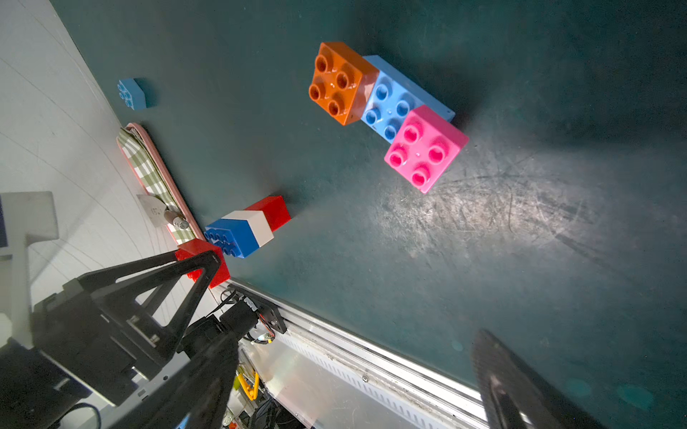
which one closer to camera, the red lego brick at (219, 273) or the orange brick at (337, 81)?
The orange brick.
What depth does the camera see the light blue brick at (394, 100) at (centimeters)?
14.7 centimeters.
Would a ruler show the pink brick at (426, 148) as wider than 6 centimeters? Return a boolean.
False
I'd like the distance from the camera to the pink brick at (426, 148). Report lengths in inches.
5.0 inches.
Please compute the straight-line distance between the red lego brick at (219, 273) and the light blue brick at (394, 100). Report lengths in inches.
8.6 inches.
